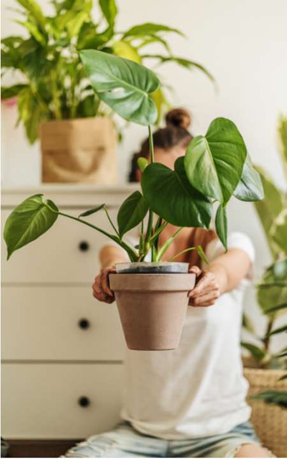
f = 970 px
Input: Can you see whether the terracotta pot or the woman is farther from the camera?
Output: woman
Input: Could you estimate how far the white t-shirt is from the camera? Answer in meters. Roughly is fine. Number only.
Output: 2.3
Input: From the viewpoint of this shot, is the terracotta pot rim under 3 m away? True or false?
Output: true
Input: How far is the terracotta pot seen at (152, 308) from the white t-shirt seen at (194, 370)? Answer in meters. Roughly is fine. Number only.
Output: 0.6
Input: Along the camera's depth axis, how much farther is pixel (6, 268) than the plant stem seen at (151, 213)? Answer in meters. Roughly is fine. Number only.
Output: 1.0
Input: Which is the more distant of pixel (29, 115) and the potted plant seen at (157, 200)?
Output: pixel (29, 115)
